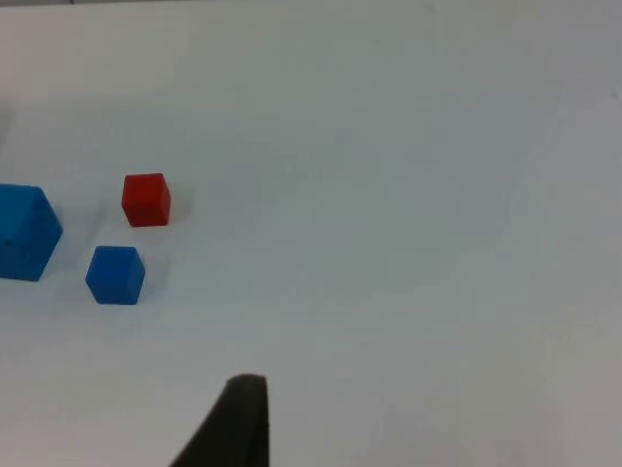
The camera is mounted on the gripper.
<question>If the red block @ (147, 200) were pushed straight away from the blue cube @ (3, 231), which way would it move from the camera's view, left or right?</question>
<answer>right</answer>
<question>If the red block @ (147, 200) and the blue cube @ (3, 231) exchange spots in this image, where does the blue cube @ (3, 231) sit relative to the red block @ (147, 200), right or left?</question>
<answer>right</answer>
